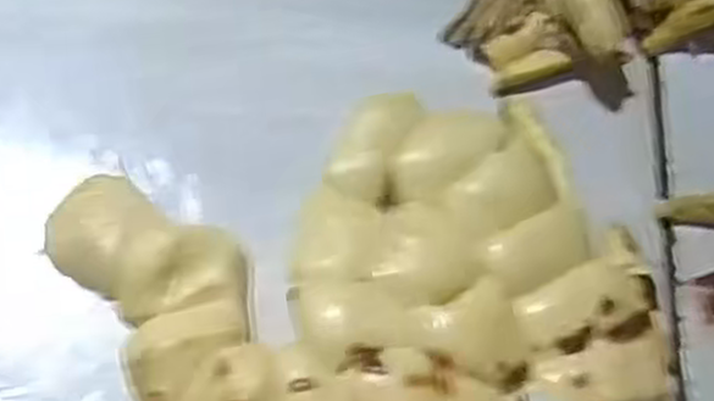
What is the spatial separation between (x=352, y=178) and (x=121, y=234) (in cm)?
10.3

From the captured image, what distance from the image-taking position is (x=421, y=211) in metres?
0.42

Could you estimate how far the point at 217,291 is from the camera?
15.71 inches

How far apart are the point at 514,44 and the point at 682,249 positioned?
0.394 feet

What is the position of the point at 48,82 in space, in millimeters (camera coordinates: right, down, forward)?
(-153, -59, 459)

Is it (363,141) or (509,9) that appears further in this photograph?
(509,9)

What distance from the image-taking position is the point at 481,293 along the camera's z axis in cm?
40.7

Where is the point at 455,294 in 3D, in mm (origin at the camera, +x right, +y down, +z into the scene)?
(39, 38, 406)

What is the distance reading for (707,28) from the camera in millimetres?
478

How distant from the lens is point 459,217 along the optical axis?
41.9 centimetres

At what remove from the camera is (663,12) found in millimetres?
482

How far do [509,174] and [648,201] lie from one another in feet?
0.22

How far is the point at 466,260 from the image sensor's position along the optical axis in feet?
1.35

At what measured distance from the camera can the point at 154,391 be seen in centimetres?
38.2

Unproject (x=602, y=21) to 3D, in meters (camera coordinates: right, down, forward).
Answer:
(0.110, -0.082, 0.459)

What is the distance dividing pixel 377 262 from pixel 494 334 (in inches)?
2.13

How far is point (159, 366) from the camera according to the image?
1.251 feet

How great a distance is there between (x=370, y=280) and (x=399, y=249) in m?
0.02
